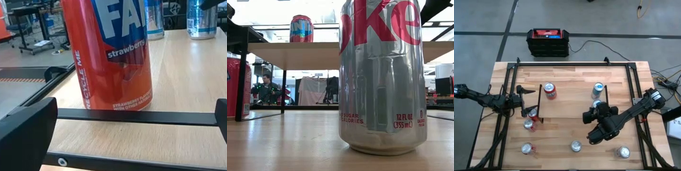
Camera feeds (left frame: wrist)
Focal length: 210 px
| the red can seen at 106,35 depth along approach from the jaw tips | 2.2 inches |
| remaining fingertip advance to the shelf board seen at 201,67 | 6.2 inches |
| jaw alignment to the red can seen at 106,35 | left by 0.8 inches, then up by 1.0 inches |
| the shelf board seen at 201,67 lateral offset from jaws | right by 3.8 inches |
